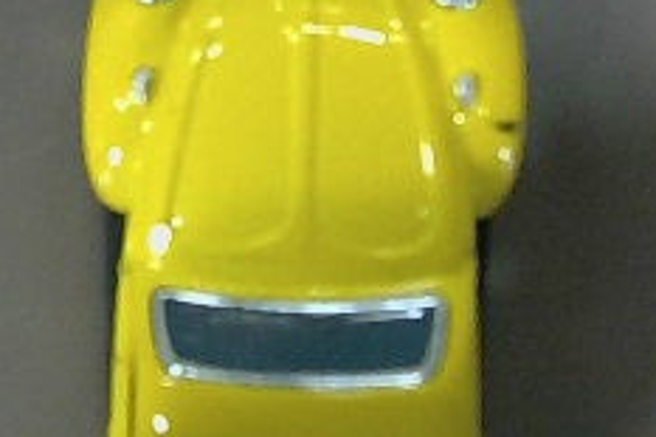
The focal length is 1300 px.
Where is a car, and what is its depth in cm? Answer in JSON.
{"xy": [302, 97], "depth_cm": 13.6}
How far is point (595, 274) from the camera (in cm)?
16.7
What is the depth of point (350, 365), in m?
0.134
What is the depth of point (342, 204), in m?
0.135
